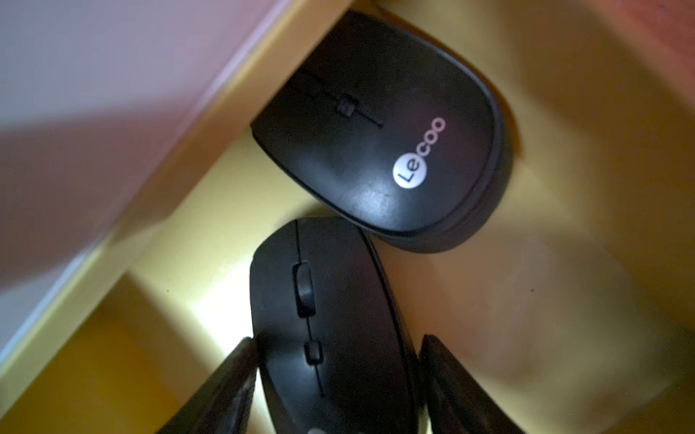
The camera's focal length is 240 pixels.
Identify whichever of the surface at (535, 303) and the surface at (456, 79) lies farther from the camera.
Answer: surface at (535, 303)
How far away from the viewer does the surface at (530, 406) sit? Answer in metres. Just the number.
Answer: 0.100
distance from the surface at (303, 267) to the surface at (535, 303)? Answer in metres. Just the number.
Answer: 0.094
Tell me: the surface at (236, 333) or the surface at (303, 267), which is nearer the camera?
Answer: surface at (303, 267)
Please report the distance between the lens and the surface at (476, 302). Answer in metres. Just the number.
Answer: 0.101
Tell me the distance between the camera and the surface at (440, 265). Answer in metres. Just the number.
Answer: 0.103
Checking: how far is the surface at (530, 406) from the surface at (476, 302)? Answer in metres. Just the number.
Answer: 0.045
